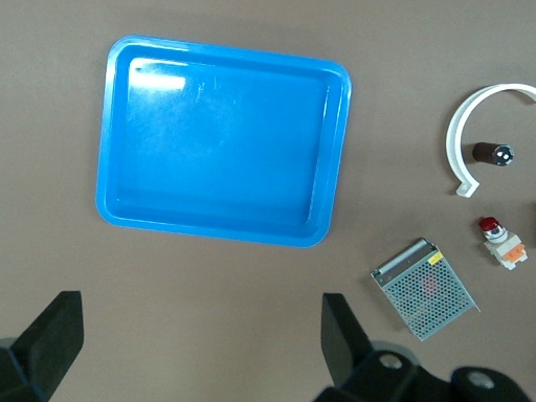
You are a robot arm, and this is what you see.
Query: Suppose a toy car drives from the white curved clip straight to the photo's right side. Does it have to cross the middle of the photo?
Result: no
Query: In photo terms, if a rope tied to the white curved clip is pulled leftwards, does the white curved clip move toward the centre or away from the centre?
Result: toward the centre
